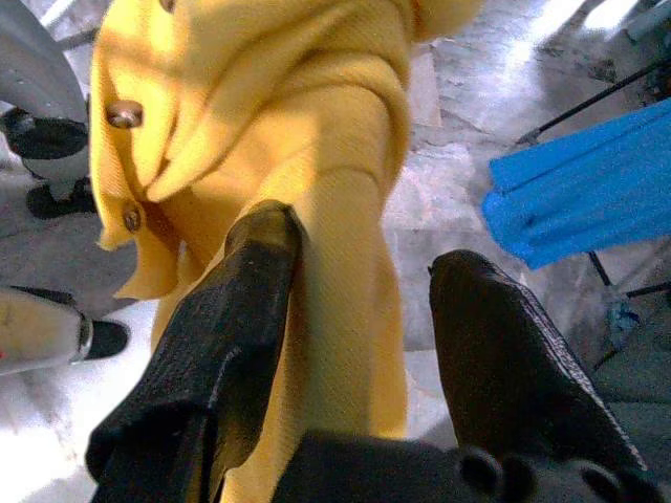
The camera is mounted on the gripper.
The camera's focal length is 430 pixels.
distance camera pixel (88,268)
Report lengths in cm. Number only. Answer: 72.3
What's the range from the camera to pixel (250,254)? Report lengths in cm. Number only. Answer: 7.4
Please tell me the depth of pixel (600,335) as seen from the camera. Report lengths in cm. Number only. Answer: 101.7
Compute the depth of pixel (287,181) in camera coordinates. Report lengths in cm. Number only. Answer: 9.5
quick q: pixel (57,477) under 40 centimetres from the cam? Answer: No.
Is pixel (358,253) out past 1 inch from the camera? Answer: Yes.
